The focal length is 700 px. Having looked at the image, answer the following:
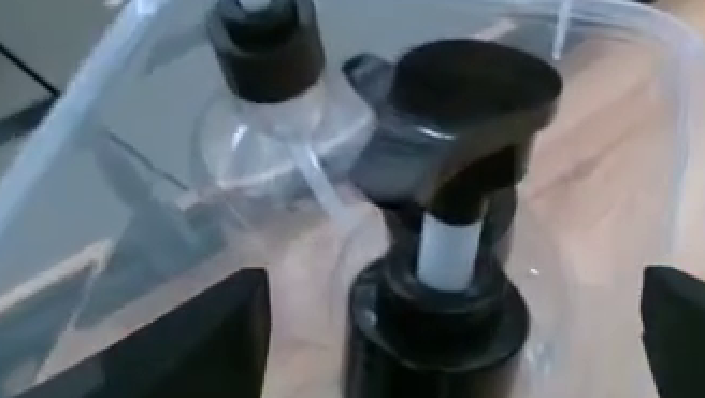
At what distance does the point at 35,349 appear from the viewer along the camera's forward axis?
0.336 m

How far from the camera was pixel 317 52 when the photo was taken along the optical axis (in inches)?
7.87

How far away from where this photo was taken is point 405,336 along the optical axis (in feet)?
0.350

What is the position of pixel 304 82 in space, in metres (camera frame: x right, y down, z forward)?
(-0.013, -0.033, 0.199)

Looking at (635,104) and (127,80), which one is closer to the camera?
(127,80)

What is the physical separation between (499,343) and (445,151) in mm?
39

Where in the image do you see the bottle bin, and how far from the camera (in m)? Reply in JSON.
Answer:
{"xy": [699, 136], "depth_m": 0.183}

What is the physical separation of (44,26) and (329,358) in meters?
1.625

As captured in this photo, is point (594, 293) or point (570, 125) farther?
point (570, 125)

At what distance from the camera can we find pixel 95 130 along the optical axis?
0.754 ft

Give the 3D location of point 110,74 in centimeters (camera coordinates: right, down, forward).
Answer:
(-7.8, -4.0, 23.0)

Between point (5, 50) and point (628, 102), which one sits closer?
point (628, 102)

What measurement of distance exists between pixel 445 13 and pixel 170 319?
16.4 centimetres

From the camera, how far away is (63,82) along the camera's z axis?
1594 mm

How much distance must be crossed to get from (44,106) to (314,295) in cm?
141.5

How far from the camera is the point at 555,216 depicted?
13.31 inches

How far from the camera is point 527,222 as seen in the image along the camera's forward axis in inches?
13.31

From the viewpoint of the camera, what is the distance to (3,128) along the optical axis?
155.0 cm
